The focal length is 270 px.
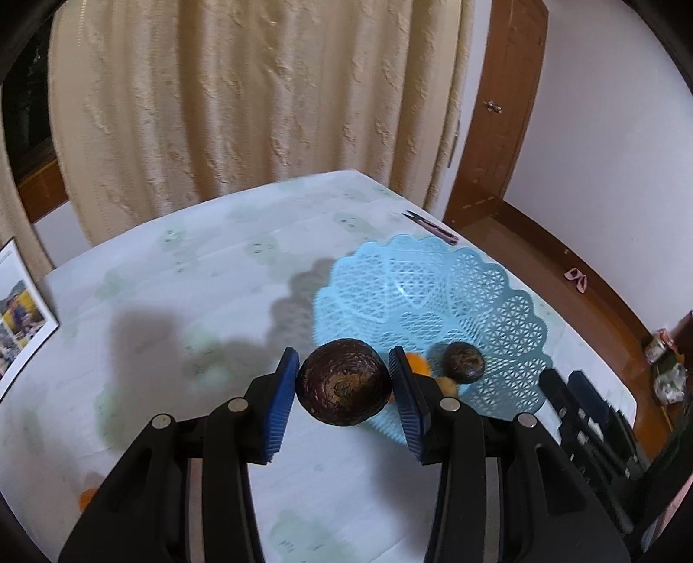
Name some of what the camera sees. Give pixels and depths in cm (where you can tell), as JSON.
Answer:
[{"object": "orange fruit", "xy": [417, 363]}, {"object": "light blue lattice basket", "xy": [433, 285], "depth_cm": 28.1}, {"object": "printed photo sheet", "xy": [21, 312]}]

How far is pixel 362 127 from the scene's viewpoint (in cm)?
68.4

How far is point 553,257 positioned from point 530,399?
2.419m

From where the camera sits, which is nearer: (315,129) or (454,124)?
(315,129)

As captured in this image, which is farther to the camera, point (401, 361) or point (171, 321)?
point (171, 321)

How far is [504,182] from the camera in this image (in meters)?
1.848

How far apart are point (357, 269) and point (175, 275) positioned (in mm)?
220

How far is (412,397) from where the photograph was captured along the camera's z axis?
0.080 meters

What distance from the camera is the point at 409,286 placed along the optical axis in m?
0.280

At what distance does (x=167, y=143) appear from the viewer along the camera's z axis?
44.9cm

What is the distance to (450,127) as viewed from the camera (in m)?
0.773

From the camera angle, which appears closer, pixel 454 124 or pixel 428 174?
pixel 454 124

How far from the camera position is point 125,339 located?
8.24 inches

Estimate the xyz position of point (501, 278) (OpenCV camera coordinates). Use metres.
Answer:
(0.169, -0.008, 0.250)

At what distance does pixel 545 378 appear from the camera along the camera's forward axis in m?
0.139

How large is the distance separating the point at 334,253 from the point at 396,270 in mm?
90

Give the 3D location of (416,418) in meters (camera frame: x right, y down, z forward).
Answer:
(0.022, 0.041, 0.072)

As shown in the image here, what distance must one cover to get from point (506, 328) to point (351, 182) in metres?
0.378
